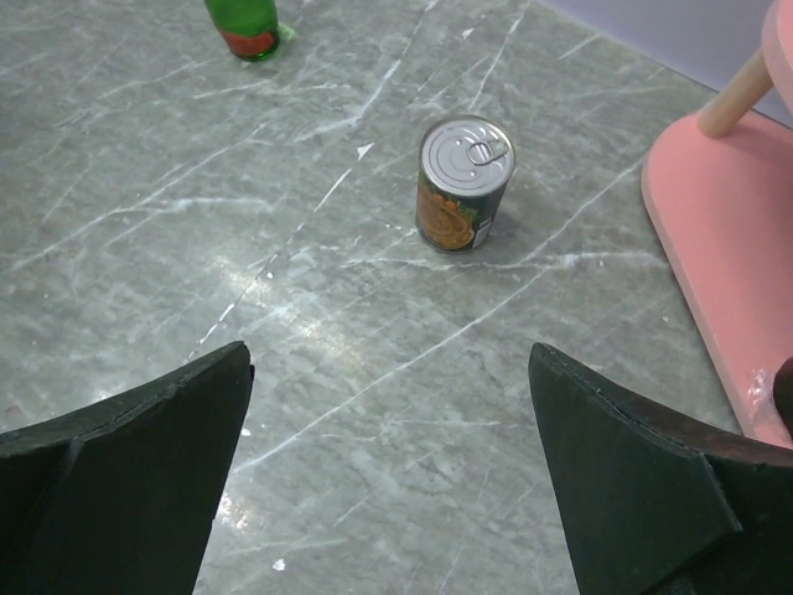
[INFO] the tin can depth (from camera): 0.369m
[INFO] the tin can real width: 0.068m
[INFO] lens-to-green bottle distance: 0.490m
